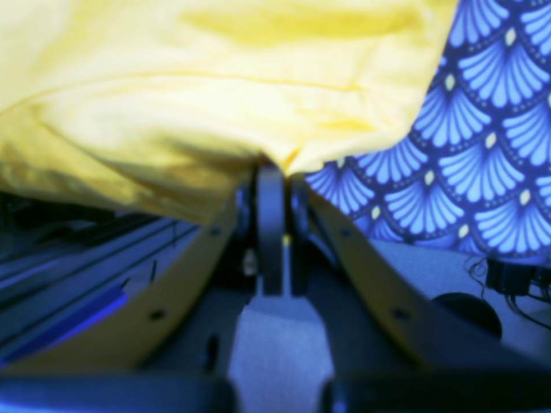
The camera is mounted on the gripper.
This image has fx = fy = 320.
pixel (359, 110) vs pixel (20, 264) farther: Pixel (20, 264).
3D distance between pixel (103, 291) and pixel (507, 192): 0.370m.
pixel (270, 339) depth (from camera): 1.015m.
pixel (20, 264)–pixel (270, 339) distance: 0.857m.
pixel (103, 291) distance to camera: 0.344m.
